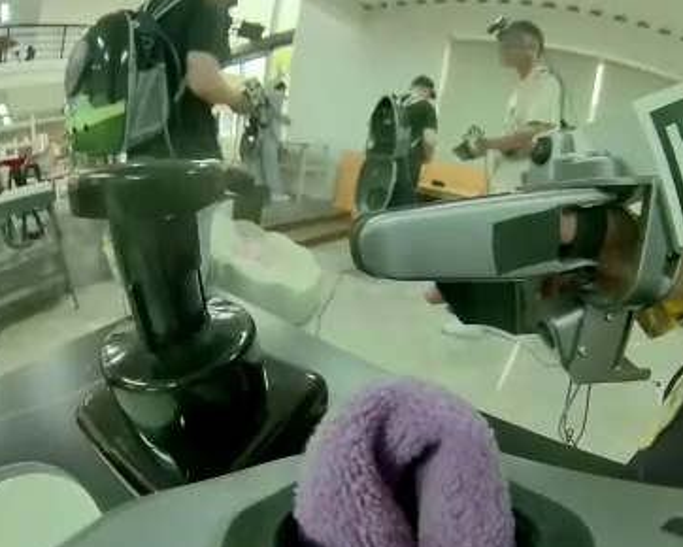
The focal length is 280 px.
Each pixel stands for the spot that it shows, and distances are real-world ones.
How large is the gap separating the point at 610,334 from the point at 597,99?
12.352 feet

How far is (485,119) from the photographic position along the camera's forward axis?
2.925 m

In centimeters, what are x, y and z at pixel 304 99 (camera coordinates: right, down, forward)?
(-62.1, -264.2, 408.0)

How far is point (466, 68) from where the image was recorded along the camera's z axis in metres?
2.843

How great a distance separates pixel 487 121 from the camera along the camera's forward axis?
9.573ft

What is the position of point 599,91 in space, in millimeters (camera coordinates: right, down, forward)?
(2622, -2074, 2046)

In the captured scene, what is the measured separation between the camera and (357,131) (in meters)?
3.795

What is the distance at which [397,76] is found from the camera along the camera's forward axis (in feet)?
10.729

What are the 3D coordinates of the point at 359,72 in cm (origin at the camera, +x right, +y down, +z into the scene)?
(15.3, -273.2, 350.7)

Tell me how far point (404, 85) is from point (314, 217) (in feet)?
6.697

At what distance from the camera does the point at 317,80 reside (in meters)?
3.860

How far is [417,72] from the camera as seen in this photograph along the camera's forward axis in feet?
10.223

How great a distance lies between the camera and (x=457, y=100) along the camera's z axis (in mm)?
3047

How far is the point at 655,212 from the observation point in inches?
2.94
